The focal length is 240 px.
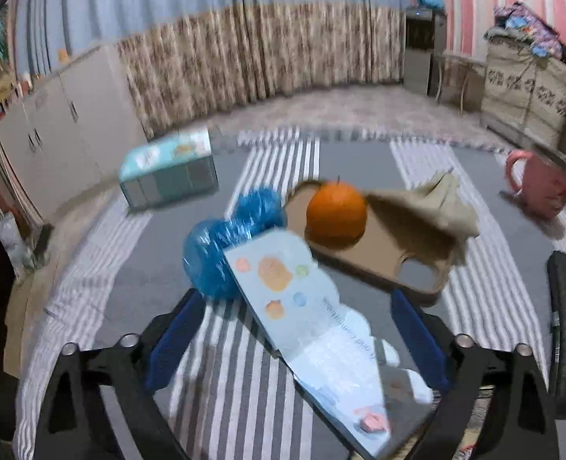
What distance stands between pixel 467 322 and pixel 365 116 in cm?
175.9

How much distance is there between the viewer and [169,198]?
0.245m

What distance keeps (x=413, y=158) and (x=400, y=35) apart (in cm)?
280.9

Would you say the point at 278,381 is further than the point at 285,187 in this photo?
No

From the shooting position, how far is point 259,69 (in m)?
1.786

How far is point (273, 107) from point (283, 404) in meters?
2.109

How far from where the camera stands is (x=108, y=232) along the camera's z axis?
225 mm

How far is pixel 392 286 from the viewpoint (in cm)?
14.8

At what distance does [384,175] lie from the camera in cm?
23.7

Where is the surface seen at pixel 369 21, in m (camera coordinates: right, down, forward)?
(0.845, -2.111, 1.691)

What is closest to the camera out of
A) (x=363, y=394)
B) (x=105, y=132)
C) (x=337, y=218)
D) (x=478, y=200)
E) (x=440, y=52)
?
(x=363, y=394)

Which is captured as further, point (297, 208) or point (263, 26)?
point (263, 26)

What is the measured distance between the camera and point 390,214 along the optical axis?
0.638 feet

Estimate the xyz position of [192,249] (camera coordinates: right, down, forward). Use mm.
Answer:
(-55, 12, 142)

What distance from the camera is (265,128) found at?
1568mm

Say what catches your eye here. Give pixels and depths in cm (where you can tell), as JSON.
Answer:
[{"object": "teal tissue box", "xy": [169, 170], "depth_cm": 22.5}, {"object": "light blue printed wrapper", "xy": [316, 329], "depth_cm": 13.6}, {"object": "pink mug", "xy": [542, 190]}, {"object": "orange", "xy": [336, 214], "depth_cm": 16.8}, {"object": "beige crumpled paper", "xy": [443, 206], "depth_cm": 15.1}]

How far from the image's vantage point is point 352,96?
76.74 inches

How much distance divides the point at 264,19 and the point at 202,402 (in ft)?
7.582
